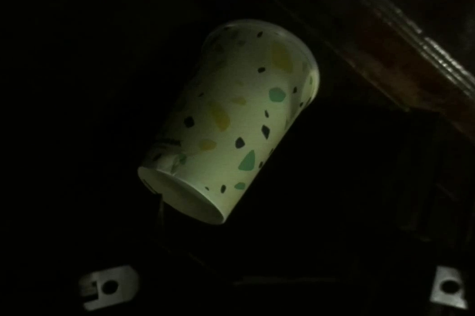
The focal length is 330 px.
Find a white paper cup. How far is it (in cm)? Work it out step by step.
Location: (236, 127)
Edges: (185, 86), (273, 150)
Apparent span = √((273 − 185)² + (150 − 86)²) = 109 px
Real span ≈ 6.5 cm
Distance = focal length × real span ÷ apparent span = 330 × 6.5 ÷ 109 = 19.7 cm
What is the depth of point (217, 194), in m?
0.176
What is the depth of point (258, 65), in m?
0.188
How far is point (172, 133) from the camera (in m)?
0.184
